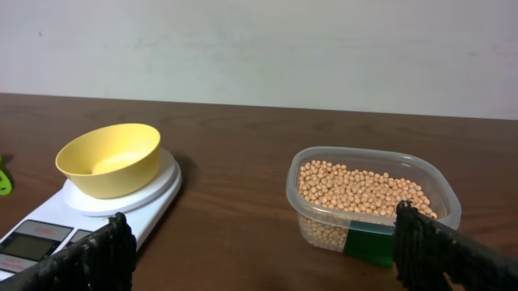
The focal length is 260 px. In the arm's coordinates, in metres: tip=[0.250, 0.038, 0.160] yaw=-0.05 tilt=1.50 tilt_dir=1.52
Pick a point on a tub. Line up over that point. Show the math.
Tub: pixel (315, 230)
Spot straight below the gripper: below the image
Gap right in the image: about 0.055 m
Gap up in the image: about 0.125 m
Image right, in the arm's axes = (cos(yaw), sin(yaw)) = (cos(-0.05), sin(-0.05)) = (0.999, -0.050)
Image up, in the arm's axes = (-sin(yaw), cos(yaw)) = (0.050, 0.999)
Move = gap right * image right + gap up * image up = 0.055 * (0.999, -0.050) + 0.125 * (0.050, 0.999) = (0.061, 0.122) m
New position = tip + move = (0.250, 0.038) + (0.061, 0.122) = (0.311, 0.160) m
Length of the move = sqrt(0.061^2 + 0.122^2) = 0.136 m
Lined up already (within 0.02 m)? 0.136 >= 0.02, so no
